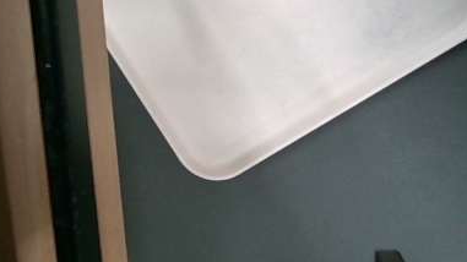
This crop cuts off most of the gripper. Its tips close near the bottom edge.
[request] Please say if the black handle at (65,158) is on the left or right of the tool. Reply in plain English.
[reply] Relative to my fingers, the black handle at (65,158) is on my left.
